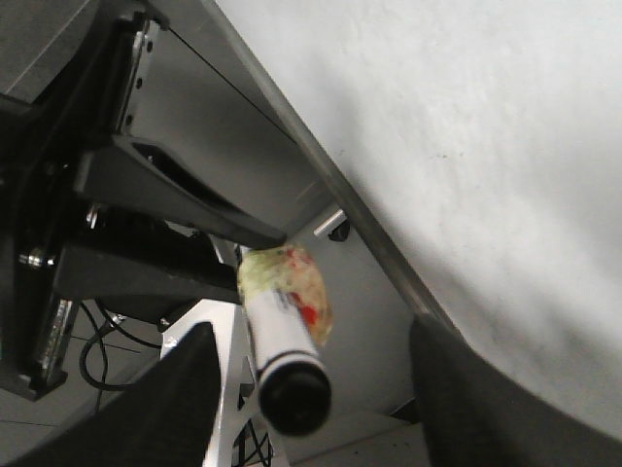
**The board at (486, 125) or pixel (303, 374), which one's closer? Tell me briefly.**
Going with pixel (303, 374).

**Pixel (177, 115) or pixel (241, 290), which one's closer? Tell me briefly.**
Going with pixel (241, 290).

**Pixel (241, 146) or pixel (179, 238), which one's closer? Tell me briefly.**
Going with pixel (179, 238).

**Give the depth of pixel (502, 94) relative to the camera. Report lengths in cm. Tell me briefly.**
It's 17.3 centimetres away.

**Checking: how far is pixel (213, 267) from my camera right now? Report lengths in cm. Tell me briefly.**
19.2 centimetres or so.

